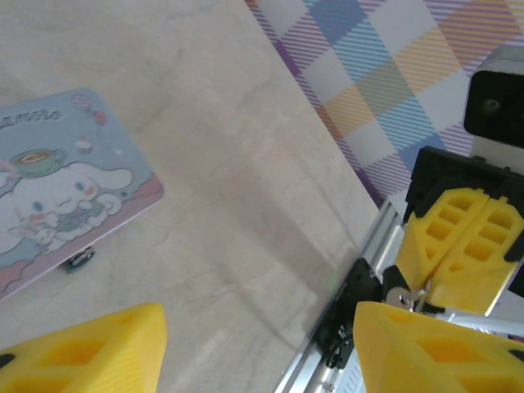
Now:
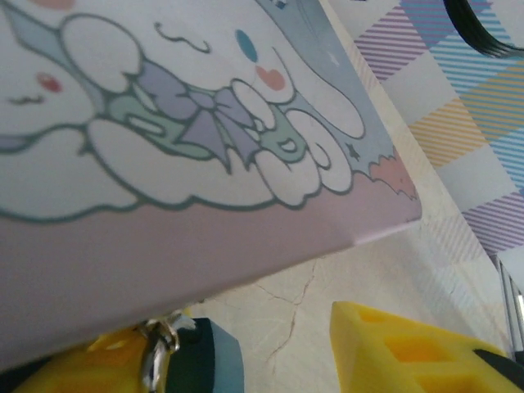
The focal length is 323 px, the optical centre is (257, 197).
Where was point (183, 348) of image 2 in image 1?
on the gripper
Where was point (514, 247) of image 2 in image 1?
[397, 192]
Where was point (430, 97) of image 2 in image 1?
[335, 82]
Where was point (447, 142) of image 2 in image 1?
[349, 116]
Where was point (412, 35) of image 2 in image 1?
[318, 35]
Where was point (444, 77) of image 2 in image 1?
[343, 68]
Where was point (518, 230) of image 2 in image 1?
[399, 180]
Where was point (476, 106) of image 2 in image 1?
[364, 90]
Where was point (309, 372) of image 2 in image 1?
[172, 252]
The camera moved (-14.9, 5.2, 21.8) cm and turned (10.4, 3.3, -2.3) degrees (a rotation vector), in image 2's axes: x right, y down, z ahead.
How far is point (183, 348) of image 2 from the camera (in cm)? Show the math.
In image 1: it moves with the camera, so can't triangulate
Estimated depth ≈ 8.1 cm
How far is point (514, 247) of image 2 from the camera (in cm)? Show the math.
In image 1: (397, 192)
Lens distortion: small
With the camera's turn undone = (397, 192) rotated by (-10.4, -3.3, 2.3) degrees = (376, 256)
Parallax in x = 376 - 514 = -138 px
Pixels from centre = 376 - 257 = 119 px
Depth = (focal length · move right - pixels from centre · move ahead) / parallax = (323 · (-14.9) - 119 · 21.8) / (-138) = (-4812.7 - 2594.2) / (-138) = -7406.9 / (-138) = 53.7 cm
